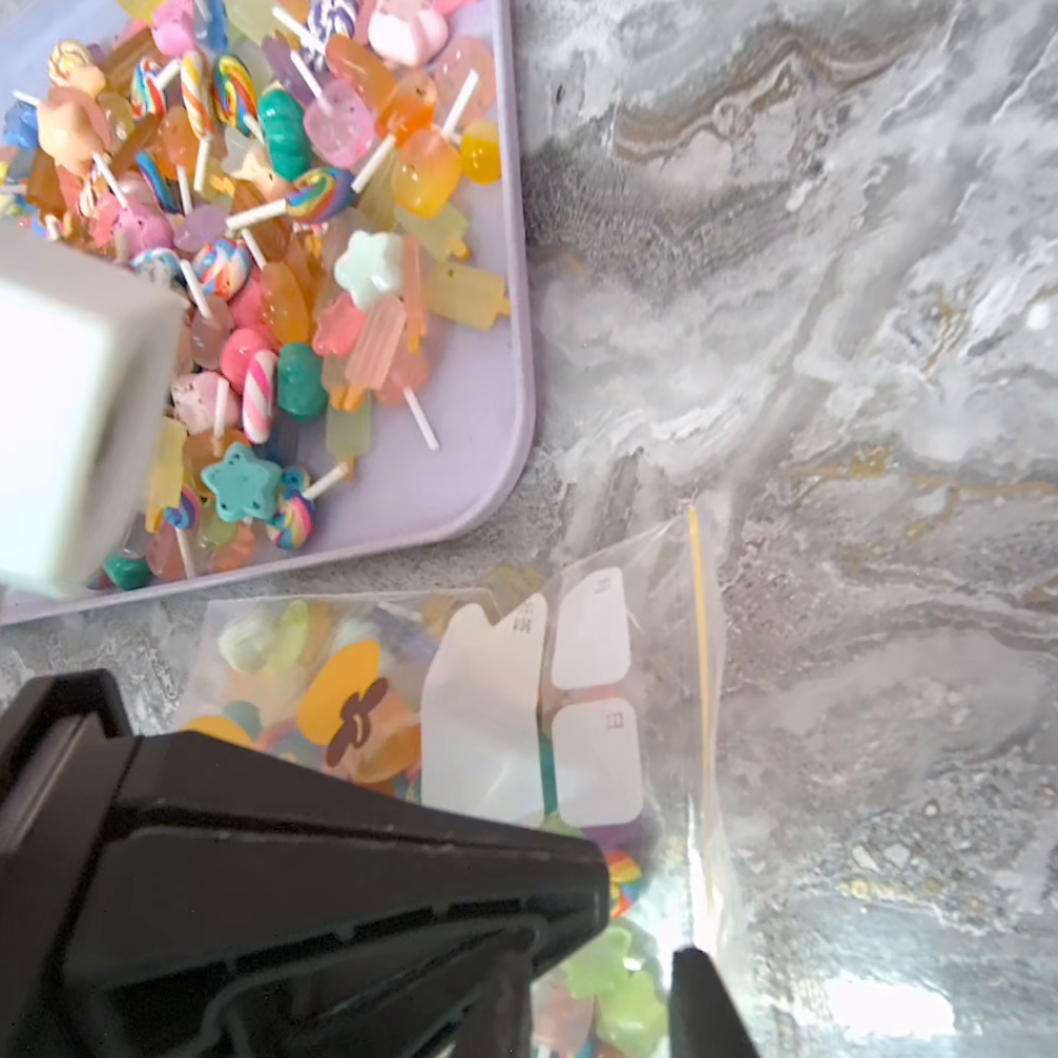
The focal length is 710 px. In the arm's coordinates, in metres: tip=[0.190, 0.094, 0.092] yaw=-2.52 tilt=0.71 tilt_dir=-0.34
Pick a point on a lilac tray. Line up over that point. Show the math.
Lilac tray: pixel (418, 498)
Spot straight below the gripper: (751, 845)
Error right in the picture ≈ -0.102 m
Error up in the picture ≈ 0.089 m
Picture right, in the arm's axes = (cos(yaw), sin(yaw)) = (cos(-2.52), sin(-2.52)) = (-0.813, -0.582)
Picture up, in the arm's axes = (-sin(yaw), cos(yaw)) = (0.582, -0.813)
Move = error right × picture right + error up × picture up = -0.102 × (-0.813, -0.582) + 0.089 × (0.582, -0.813) = (0.135, -0.013) m
Target = tip + move = (0.190, 0.094) + (0.135, -0.013) = (0.325, 0.081) m
Distance to move = √(0.135² + (-0.013)²) = 0.136 m
Lined up before moving (within 0.02 m)? 0.136 ≥ 0.02, so no
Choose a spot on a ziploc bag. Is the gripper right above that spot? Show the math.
Ziploc bag: pixel (531, 712)
Spot straight below the gripper: (751, 845)
Error right in the picture ≈ -0.040 m
Error up in the picture ≈ 0.031 m
Picture right, in the arm's axes = (cos(yaw), sin(yaw)) = (cos(-2.52), sin(-2.52)) = (-0.813, -0.582)
Picture up, in the arm's axes = (-sin(yaw), cos(yaw)) = (0.582, -0.813)
Move = error right × picture right + error up × picture up = -0.040 × (-0.813, -0.582) + 0.031 × (0.582, -0.813) = (0.051, -0.002) m
Target = tip + move = (0.190, 0.094) + (0.051, -0.002) = (0.241, 0.092) m
Distance to move = √(0.051² + (-0.002)²) = 0.051 m
Lined up (within 0.02 m)? 0.051 ≥ 0.02, so no
